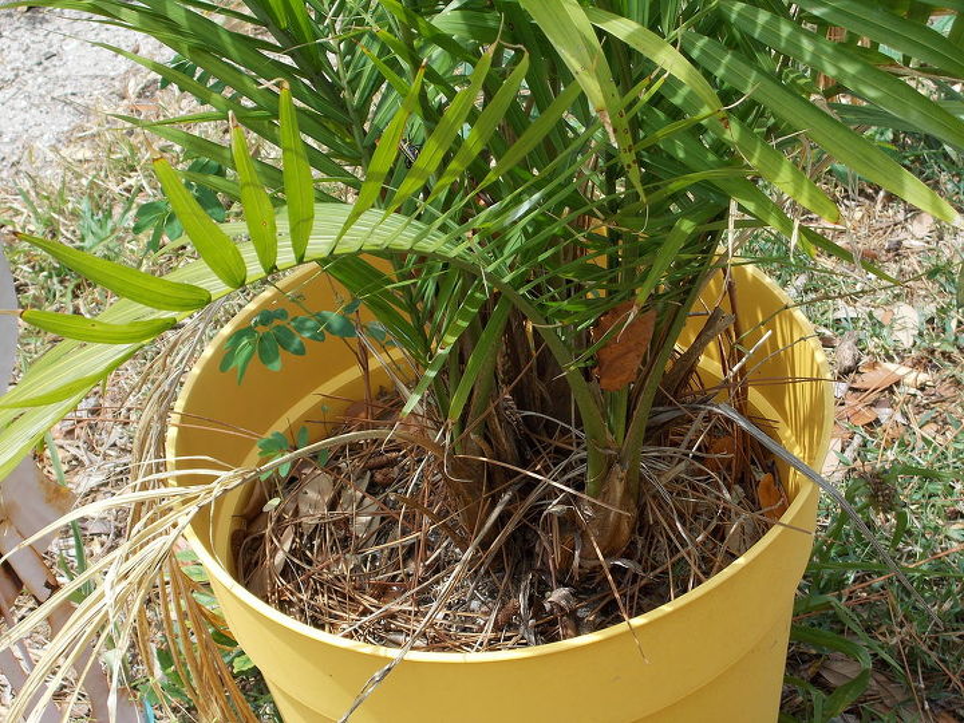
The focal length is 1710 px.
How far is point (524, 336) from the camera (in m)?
1.094
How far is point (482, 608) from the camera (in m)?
1.103
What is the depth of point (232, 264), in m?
0.768
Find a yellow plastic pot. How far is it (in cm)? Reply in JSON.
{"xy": [537, 680], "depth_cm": 95.9}
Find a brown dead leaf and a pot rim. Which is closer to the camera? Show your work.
Brown dead leaf: pixel (876, 686), depth ≈ 132.9 cm
Pot rim: pixel (530, 651), depth ≈ 94.8 cm
Compare the depths: 94.8 < 132.9
Closer to the camera: pot rim
